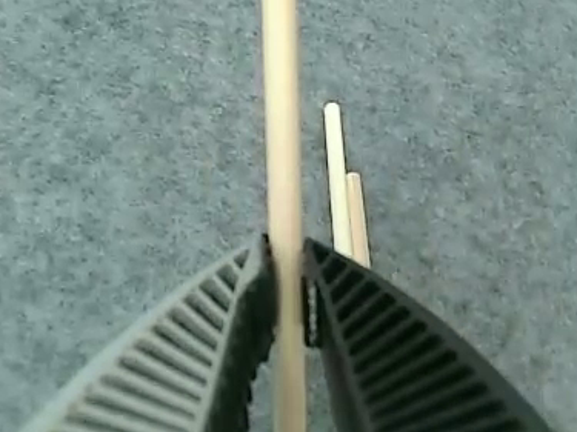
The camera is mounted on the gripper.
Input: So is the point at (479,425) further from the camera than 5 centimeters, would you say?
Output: Yep
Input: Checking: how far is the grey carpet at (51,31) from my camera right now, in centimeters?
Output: ~22.6 centimeters
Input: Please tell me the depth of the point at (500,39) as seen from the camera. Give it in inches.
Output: ~11.1 inches
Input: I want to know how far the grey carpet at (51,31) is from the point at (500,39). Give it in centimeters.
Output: ~17.5 centimeters
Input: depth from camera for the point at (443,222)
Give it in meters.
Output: ~0.234 meters
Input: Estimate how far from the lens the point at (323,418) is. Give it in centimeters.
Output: ~19.2 centimeters
